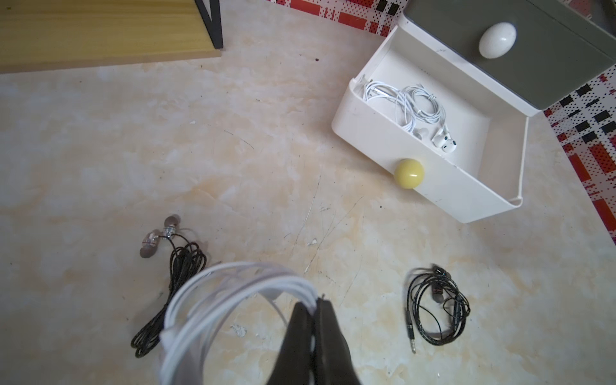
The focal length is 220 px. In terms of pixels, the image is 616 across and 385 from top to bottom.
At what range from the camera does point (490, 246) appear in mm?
343

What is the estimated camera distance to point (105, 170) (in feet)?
0.801

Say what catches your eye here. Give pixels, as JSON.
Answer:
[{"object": "looped white earphone", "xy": [233, 287]}]

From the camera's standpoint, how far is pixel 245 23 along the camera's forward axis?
40.0cm

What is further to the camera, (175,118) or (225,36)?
(225,36)

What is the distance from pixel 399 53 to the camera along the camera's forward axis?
32.7cm

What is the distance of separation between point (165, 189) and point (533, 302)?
0.532m

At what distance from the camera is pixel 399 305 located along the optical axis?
0.889 ft

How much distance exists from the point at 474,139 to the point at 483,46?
12.2 cm

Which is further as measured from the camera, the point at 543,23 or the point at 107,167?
the point at 107,167

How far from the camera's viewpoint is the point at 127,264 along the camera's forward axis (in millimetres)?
216

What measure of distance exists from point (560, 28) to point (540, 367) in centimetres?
37.8

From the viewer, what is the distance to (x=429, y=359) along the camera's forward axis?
0.836 feet

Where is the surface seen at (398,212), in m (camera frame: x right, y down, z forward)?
(0.130, 0.031, 0.323)

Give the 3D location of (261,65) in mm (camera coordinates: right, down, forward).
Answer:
(-85, -199, 368)

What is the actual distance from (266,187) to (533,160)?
0.567 m

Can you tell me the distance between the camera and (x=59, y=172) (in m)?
0.232

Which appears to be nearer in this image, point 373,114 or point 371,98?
point 373,114
